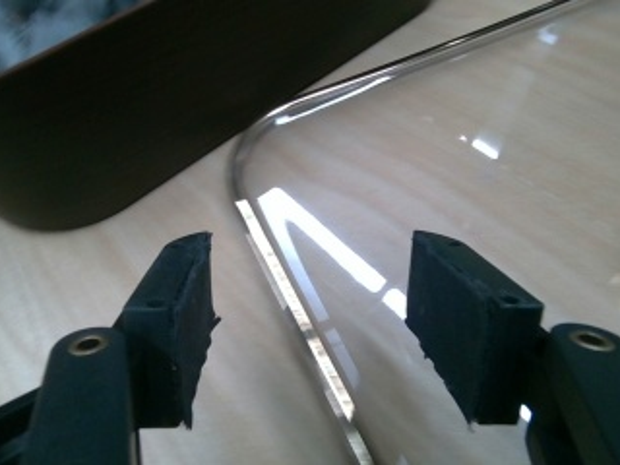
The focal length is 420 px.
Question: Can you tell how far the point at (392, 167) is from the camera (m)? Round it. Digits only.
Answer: 0.16

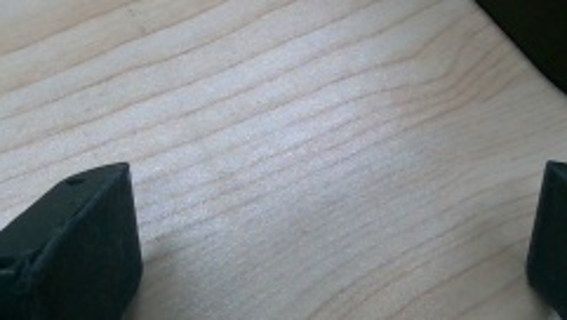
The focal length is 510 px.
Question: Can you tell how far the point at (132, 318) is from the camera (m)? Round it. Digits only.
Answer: 0.10

